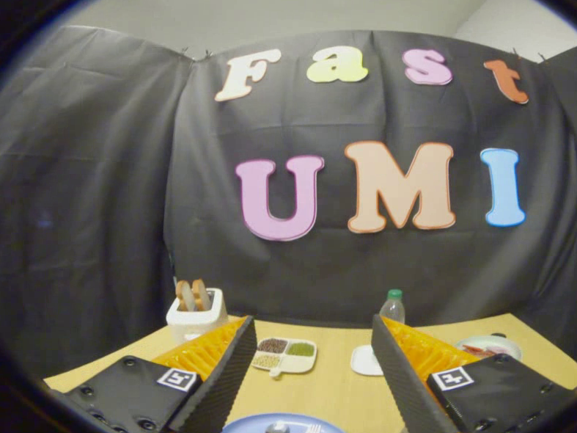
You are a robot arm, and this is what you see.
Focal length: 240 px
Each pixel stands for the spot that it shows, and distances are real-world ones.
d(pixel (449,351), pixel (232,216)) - 31 inches
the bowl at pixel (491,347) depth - 13 inches
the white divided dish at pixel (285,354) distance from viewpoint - 19 inches
